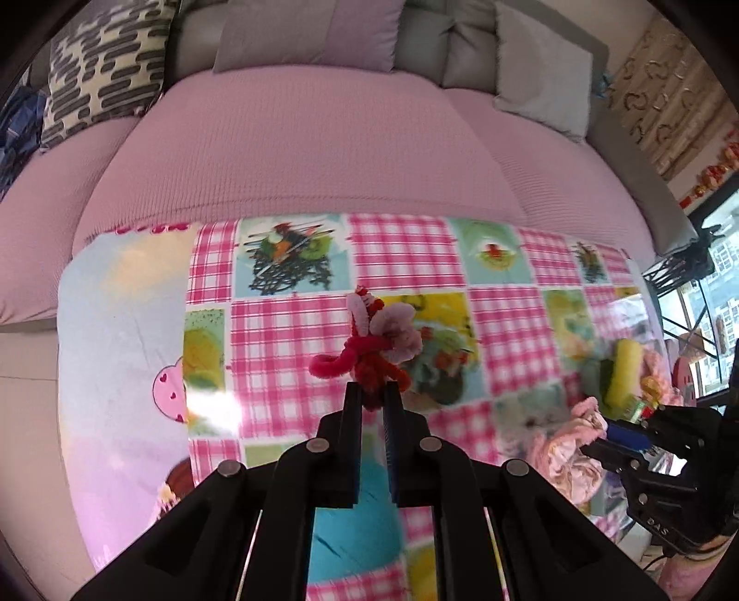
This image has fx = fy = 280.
Q1. What is the depth value of point (x=367, y=74)?
(1) 70.5 centimetres (2) 29.1 centimetres (3) 109.7 centimetres (4) 45.3 centimetres
A1. 4

Q2. What is the depth value of point (x=191, y=432)?
(1) 10.3 centimetres (2) 19.5 centimetres
A2. 2

Q3. What is the depth value of point (x=477, y=266)?
(1) 251.1 centimetres (2) 31.8 centimetres (3) 63.4 centimetres (4) 126.1 centimetres
A3. 2

Q4. What is the depth value of point (x=229, y=499)?
(1) 5.5 centimetres (2) 7.7 centimetres
A4. 1

Q5. What is the depth value of the checked tablecloth at (x=406, y=252)?
(1) 64.1 centimetres (2) 30.0 centimetres
A5. 2

Q6. What is the depth value of point (x=439, y=354)?
(1) 27.1 centimetres (2) 14.2 centimetres (3) 51.7 centimetres
A6. 1

